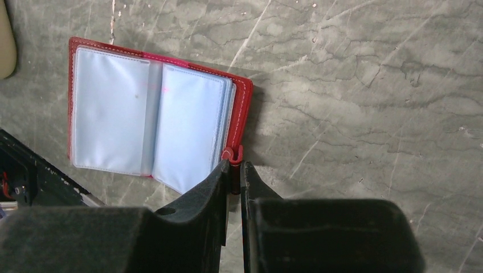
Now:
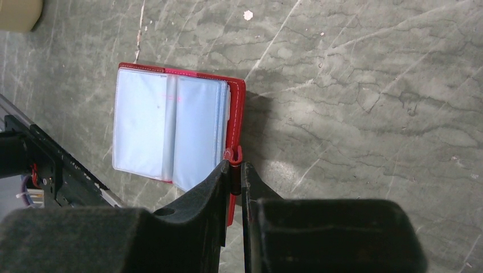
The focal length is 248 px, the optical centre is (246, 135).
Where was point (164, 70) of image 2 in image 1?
[141, 54]
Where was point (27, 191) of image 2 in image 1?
[1, 205]
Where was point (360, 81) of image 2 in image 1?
[358, 53]
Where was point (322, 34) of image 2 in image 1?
[314, 5]
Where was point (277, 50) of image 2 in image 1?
[266, 27]
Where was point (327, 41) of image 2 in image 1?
[320, 12]
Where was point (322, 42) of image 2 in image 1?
[315, 15]
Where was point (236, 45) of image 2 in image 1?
[221, 25]
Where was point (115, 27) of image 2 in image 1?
[84, 14]
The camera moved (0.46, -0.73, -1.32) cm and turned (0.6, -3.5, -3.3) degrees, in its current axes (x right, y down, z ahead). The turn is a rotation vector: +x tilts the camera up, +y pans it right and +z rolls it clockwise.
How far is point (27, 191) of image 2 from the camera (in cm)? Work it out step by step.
In image 1: (1, 205)
Lens distortion: small
Without the rotation = (1, 205) rotated by (-0.6, 3.5, 3.3) degrees = (25, 191)
Disparity in x = 25 - 27 = -2 px, too small to triangulate
Depth ≈ 44.2 cm
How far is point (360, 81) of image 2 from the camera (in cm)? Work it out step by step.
In image 1: (358, 53)
Lens distortion: small
Without the rotation = (358, 53) rotated by (-0.6, 3.5, 3.3) degrees = (381, 61)
Disparity in x = 381 - 360 = 21 px
Pixels from centre = 381 - 246 = 135 px
Depth = (focal length × move right - pixels from centre × move ahead) / disparity = (248 × 0.46 - 135 × (-1.32)) / 21 = (114.08 - (-178.2)) / 21 = 292.28 / 21 = 13.9 cm
